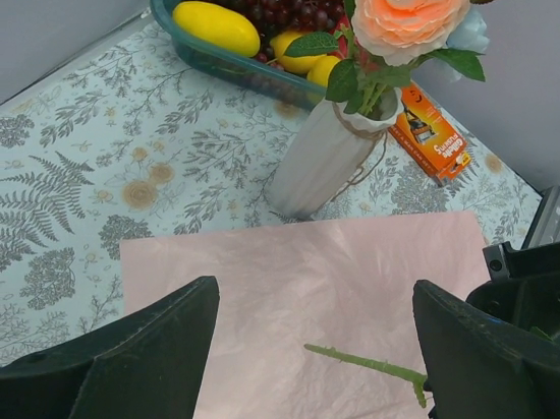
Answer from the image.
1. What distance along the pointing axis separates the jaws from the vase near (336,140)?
about 24.8 centimeters
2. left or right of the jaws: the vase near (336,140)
right
